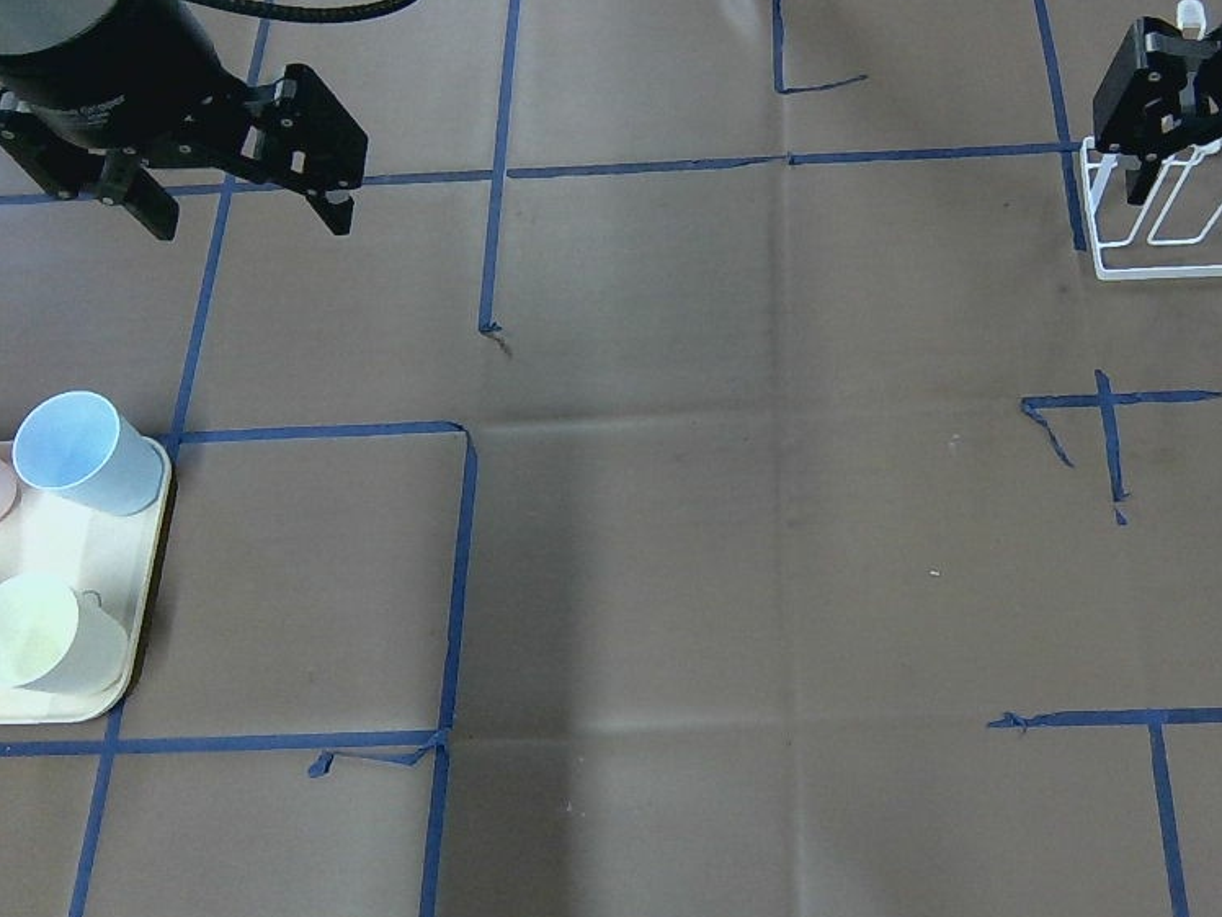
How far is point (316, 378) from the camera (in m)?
0.920
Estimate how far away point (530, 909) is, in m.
0.746
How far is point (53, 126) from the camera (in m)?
0.453
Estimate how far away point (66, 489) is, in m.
0.850
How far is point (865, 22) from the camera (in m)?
1.042
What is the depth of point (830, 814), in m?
0.759
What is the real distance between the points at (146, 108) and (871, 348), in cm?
56.6
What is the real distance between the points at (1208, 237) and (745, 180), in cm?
38.3
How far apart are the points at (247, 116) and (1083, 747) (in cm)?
62.6
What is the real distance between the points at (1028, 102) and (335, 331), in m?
0.620
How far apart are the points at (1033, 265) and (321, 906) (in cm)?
70.2
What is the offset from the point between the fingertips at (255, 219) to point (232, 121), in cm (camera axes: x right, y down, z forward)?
3.1, -2.5, -9.2
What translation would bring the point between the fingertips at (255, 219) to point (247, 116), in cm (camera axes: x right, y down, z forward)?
3.6, -2.8, -9.0
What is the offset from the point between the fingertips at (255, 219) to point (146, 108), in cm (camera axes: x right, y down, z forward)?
1.5, -1.9, -13.3
